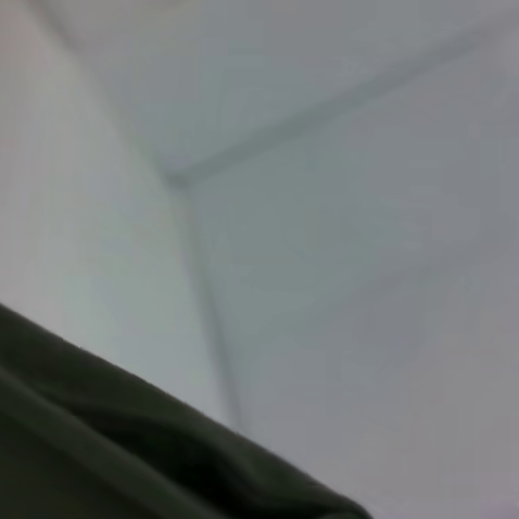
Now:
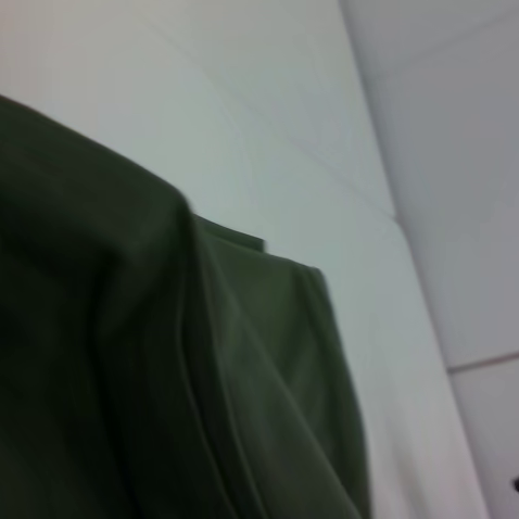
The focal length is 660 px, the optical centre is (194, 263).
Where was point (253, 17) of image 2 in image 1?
[151, 339]
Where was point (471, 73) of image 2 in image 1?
[311, 363]
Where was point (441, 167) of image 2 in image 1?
[293, 435]
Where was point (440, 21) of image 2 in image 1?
[287, 322]
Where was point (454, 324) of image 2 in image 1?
out of view
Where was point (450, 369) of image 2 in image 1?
out of view
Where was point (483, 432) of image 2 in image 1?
out of view
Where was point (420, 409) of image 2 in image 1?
out of view
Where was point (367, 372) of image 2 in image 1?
out of view
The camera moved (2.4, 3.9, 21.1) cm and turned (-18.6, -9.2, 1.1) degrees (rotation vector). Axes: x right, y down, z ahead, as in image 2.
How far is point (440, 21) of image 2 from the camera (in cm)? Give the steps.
Same point in image 1: (287, 322)
Lens distortion: small
Corrected for the turn = (287, 322) rotated by (18.6, 9.2, -1.1) degrees = (402, 99)
Disparity in y = 99 - 21 = 78 px
Pixels from centre = 99 - 263 = -164 px
Depth = (focal length × move down - pixels from centre × move ahead) / disparity = (660 × 3.9 - (-164) × 21.1) / 78 = (2574 - (-3460.4)) / 78 = 6034.4 / 78 = 77.4 cm
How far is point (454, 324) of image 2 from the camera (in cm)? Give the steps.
Same point in image 1: out of view, so can't triangulate
Depth by eye ≈ 71.5 cm
